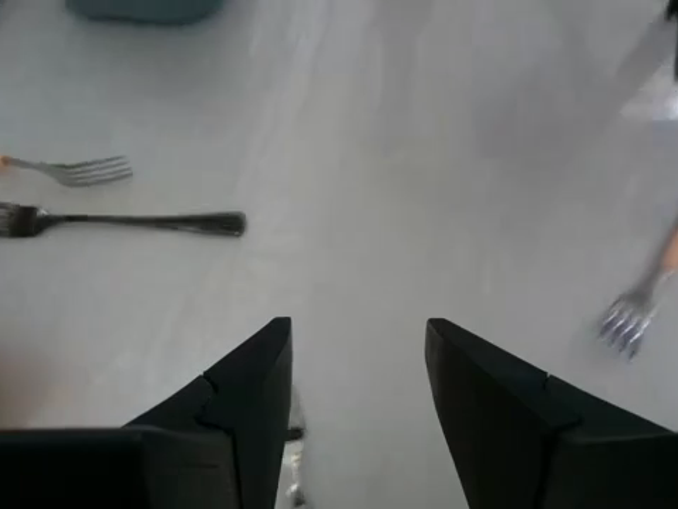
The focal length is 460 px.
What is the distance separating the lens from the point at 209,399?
6.6 centimetres

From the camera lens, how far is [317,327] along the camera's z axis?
315mm

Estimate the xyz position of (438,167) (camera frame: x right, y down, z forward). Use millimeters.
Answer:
(82, -72, 386)

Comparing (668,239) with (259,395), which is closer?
(259,395)

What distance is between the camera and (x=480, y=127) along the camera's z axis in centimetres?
40.8

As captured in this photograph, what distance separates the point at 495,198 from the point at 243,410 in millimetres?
350

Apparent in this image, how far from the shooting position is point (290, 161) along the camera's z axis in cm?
37.5

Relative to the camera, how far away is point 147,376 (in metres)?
0.290

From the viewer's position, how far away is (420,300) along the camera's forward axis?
0.331 m

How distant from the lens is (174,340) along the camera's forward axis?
0.993 ft

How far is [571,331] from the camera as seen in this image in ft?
1.083

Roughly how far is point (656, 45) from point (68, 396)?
60.8 cm

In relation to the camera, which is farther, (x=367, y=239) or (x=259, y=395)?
(x=367, y=239)

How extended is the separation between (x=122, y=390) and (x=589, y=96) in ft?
1.521

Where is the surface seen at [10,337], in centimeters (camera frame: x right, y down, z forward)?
(-22.0, 5.5, 29.3)

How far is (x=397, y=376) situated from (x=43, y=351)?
23.6cm
